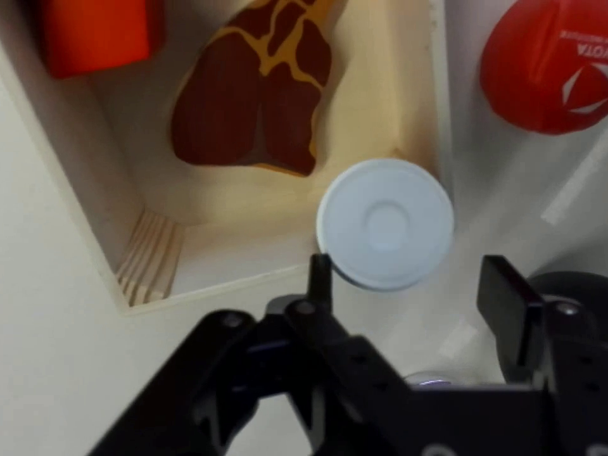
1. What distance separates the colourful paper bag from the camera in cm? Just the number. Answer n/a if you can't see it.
n/a
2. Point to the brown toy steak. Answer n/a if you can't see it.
(254,101)
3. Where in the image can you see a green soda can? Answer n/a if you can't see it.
n/a
